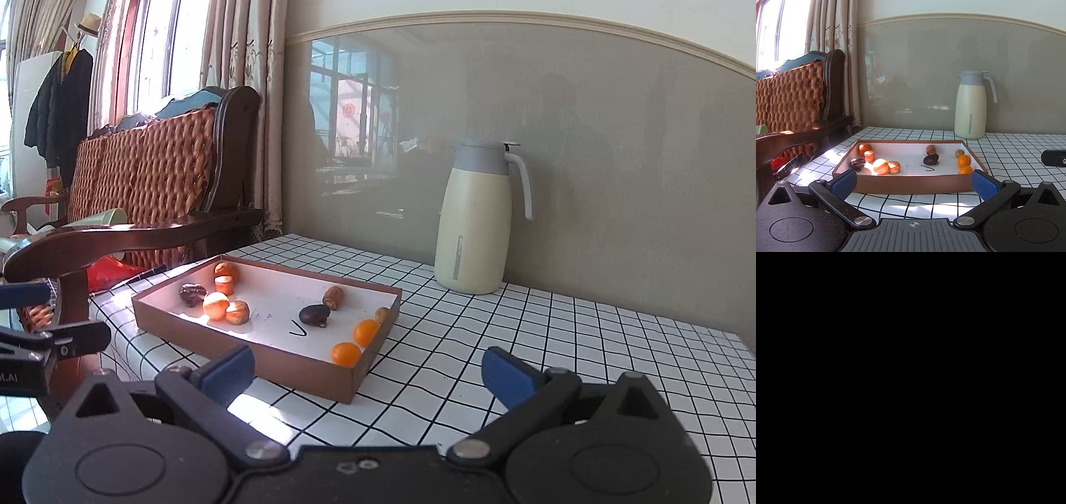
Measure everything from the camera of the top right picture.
Question: Guess how far the shallow brown cardboard tray at [915, 183] is from the lens.
Answer: about 335 millimeters

Question: Looking at this photo, what's the depth of the spot at [909, 36]?
Answer: about 771 millimeters

Question: What distance is the spot at [921, 179] from the camera at?
Answer: about 333 millimeters

Question: Report the depth value at the spot at [807, 142].
Answer: about 530 millimeters

